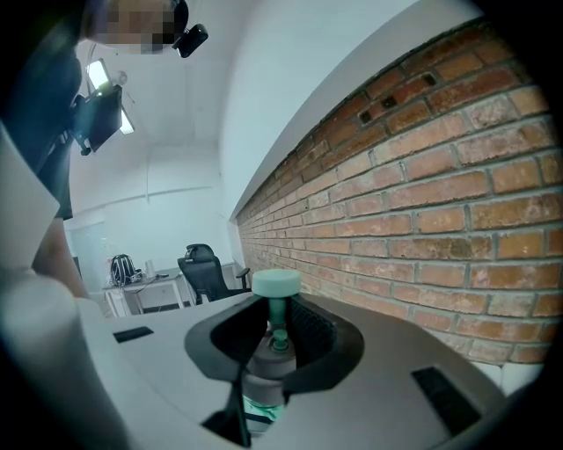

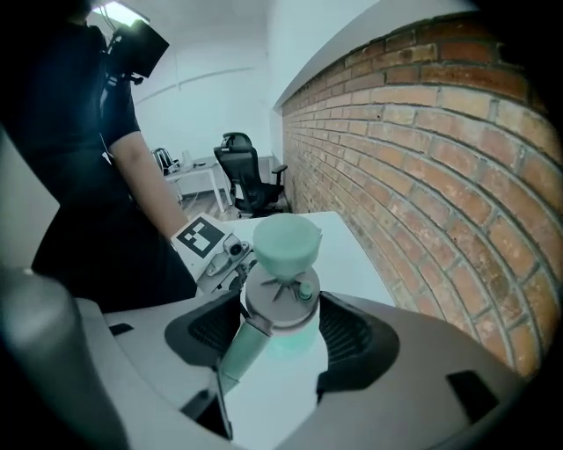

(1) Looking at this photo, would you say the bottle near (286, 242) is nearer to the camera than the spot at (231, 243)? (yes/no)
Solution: yes
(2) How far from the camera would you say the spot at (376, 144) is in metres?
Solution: In camera coordinates, the spot at (376, 144) has a depth of 0.325 metres.
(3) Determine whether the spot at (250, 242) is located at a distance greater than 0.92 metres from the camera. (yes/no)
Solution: no
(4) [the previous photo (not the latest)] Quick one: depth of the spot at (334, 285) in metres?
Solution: Looking through the camera, the spot at (334, 285) is about 0.471 metres away.
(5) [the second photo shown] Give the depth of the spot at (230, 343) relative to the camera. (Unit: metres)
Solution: By my estimate, the spot at (230, 343) is 0.085 metres from the camera.
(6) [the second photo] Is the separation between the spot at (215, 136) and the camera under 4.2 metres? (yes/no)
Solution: yes
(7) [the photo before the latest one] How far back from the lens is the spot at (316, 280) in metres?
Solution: The camera is separated from the spot at (316, 280) by 0.572 metres.
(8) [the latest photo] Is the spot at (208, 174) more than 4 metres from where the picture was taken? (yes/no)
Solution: no
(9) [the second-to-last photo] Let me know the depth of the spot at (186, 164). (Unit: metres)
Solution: Measured from the camera, the spot at (186, 164) is 2.128 metres away.
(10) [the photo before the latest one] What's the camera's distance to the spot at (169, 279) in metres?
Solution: In camera coordinates, the spot at (169, 279) has a depth of 1.350 metres.
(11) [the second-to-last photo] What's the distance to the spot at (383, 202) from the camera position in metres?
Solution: The spot at (383, 202) lies at roughly 0.278 metres from the camera.
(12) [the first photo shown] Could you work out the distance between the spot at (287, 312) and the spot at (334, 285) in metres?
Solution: The Euclidean distance from the spot at (287, 312) to the spot at (334, 285) measures 0.452 metres.
